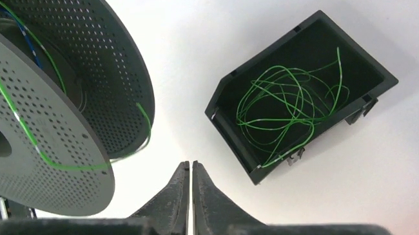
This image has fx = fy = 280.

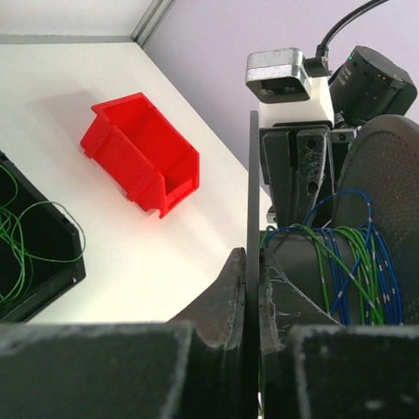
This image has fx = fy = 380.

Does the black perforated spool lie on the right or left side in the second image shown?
Right

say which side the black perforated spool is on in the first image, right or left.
Left

